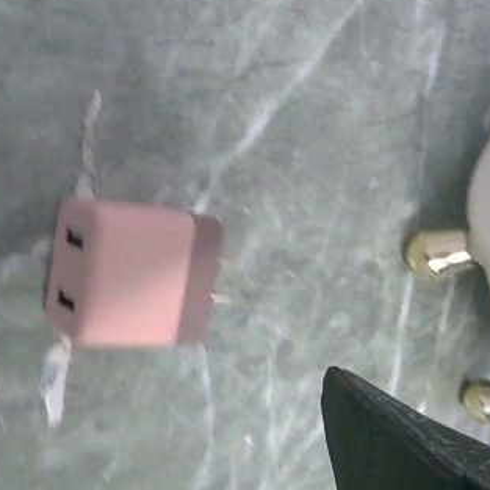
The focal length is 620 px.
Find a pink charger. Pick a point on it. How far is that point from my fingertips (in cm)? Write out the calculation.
Where the fingertips would meet: pixel (182, 383), depth ≈ 14.9 cm
Pink charger: pixel (135, 266), depth ≈ 17.2 cm
Ahead = object depth − fingertip depth = 17.2 − 14.9 = 2.3 cm
Right of the fingertips ≈ -1.3 cm
Down from the fingertips ≈ -3.0 cm
Total distance = √(ahead² + right² + down²) = √(2.3² + (-1.3)² + (-3.0)²) = 4.0 cm
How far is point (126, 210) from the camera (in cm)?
16.9
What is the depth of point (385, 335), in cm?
30.1
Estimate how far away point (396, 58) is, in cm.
25.2
